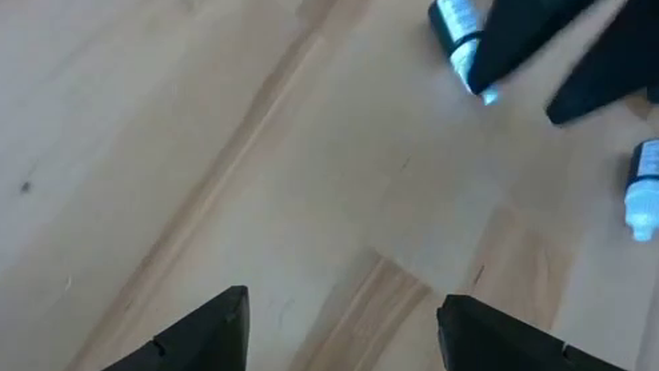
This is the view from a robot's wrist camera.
Which way should the camera turn, left or right, for the white cap at (650, 194) to leave the frame before whatever is at the centre of the current view does?

Left

If something struck the small bottle at (656, 156) on its left as seen in the photo, would the small bottle at (656, 156) move toward the middle or the edge of the frame?

The edge

Suppose the image is mirrored so that its left and right trade places. Is the white cap at (650, 194) then on the left or right side?

Left

A hand reaching in from which edge of the photo is more likely to knock the small bottle at (656, 156), left or right?

Right

